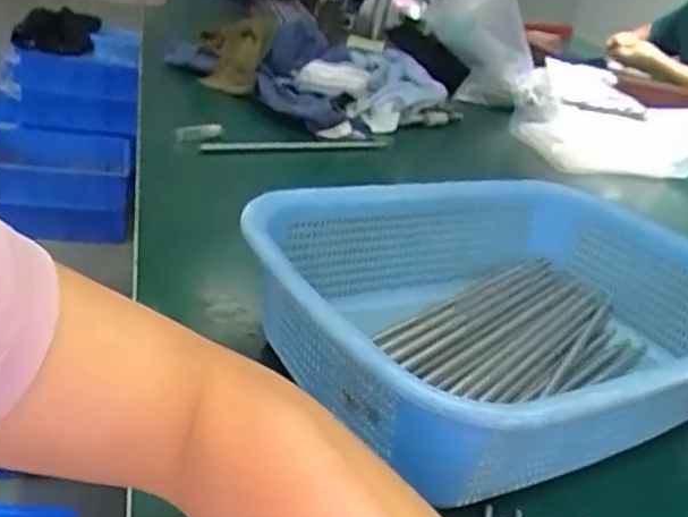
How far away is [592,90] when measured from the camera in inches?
44.13

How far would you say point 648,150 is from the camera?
1.035 meters

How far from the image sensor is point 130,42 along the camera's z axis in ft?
5.375

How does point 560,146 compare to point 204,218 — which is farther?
point 560,146

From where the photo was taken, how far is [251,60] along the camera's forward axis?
34.16 inches

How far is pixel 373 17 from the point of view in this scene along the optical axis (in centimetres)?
123.0

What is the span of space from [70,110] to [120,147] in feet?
0.526

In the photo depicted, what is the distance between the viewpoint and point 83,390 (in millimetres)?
239

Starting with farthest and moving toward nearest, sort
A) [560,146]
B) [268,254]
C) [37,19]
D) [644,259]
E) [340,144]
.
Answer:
[37,19] > [560,146] > [340,144] > [644,259] > [268,254]

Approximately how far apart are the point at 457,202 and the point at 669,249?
0.538ft

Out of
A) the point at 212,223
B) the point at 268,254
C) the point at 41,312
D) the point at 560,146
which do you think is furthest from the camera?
the point at 560,146

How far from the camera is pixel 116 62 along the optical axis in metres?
1.668

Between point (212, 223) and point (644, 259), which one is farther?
point (212, 223)

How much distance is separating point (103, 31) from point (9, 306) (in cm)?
160.8

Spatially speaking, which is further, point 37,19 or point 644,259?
point 37,19

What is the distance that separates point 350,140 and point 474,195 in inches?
11.56

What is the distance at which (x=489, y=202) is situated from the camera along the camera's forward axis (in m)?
0.577

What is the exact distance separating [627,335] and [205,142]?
443 mm

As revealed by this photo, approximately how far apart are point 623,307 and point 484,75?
638mm

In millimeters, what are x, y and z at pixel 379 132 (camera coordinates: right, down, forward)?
(43, -152, 884)

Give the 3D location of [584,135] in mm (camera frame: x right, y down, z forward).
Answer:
(354, -180, 1067)

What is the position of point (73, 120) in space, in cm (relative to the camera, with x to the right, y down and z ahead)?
(-63.4, -31.9, 172.4)

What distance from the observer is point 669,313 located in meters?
0.546
